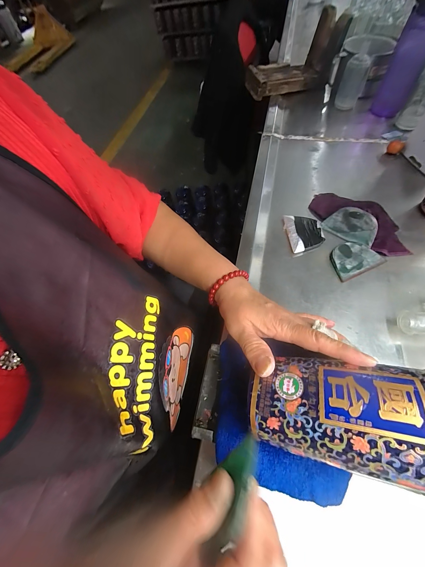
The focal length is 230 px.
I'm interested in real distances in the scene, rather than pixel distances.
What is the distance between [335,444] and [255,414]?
2.38 inches

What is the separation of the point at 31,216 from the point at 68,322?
8.0cm

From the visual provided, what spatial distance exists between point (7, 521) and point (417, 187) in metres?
0.70

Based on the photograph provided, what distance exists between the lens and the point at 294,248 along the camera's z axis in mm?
398

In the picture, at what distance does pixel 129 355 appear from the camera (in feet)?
0.70

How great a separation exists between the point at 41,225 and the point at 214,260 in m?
0.18

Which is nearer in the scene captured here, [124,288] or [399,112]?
[124,288]

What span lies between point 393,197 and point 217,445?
0.54 meters

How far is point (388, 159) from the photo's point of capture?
51.6 centimetres

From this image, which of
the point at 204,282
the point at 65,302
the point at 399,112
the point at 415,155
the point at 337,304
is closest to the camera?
the point at 65,302

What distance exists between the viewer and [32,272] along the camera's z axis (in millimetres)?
158

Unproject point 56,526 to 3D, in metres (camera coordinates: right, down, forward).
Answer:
(-0.110, 0.170, 0.162)

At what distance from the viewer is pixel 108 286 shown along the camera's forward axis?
206 mm

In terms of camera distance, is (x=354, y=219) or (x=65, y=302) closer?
(x=65, y=302)

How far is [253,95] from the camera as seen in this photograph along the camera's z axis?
0.68 m

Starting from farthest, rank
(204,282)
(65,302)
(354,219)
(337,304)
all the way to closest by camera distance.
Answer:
(354,219)
(337,304)
(204,282)
(65,302)

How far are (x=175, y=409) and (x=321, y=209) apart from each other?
424 mm

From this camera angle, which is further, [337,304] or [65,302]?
[337,304]

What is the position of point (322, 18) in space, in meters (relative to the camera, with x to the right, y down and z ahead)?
(0.303, -0.731, 0.637)

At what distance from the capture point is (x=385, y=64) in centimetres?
57.7

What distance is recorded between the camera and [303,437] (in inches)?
7.09

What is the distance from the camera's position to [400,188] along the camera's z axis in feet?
1.54

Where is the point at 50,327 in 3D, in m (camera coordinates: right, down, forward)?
(-0.113, 0.030, 0.161)
